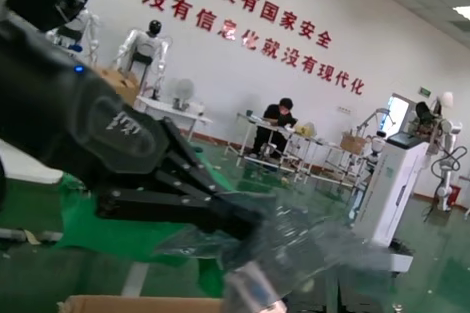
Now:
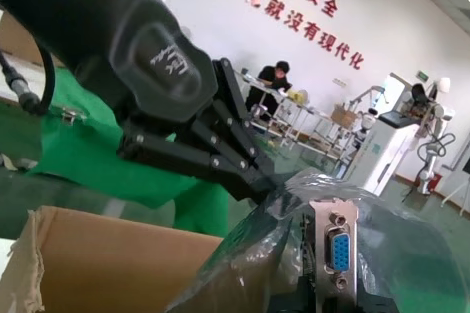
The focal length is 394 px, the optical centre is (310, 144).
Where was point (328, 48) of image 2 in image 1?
[328, 78]
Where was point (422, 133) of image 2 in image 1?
[433, 150]
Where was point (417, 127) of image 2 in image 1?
[427, 145]
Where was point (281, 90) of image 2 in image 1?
[287, 126]
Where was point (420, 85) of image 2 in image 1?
[423, 103]
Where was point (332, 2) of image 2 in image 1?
[325, 34]
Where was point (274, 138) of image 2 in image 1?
[287, 174]
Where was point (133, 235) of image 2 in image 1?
[160, 310]
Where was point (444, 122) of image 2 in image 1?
[453, 136]
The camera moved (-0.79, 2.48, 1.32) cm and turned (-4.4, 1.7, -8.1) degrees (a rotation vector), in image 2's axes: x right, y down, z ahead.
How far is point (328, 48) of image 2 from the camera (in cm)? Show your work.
Same point in image 1: (328, 78)
Lens distortion: small
Without the rotation = (328, 78) rotated by (4.4, -1.7, 8.1) degrees = (328, 49)
Disparity in y = 49 - 48 = 1 px, too small to triangulate
Depth ≈ 754.6 cm
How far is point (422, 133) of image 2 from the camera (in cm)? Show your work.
Same point in image 1: (433, 150)
Lens distortion: small
Without the rotation = (433, 150) rotated by (4.4, -1.7, 8.1) degrees = (420, 136)
Disparity in y = 136 - 133 = 3 px, too small to triangulate
Depth ≈ 327.2 cm
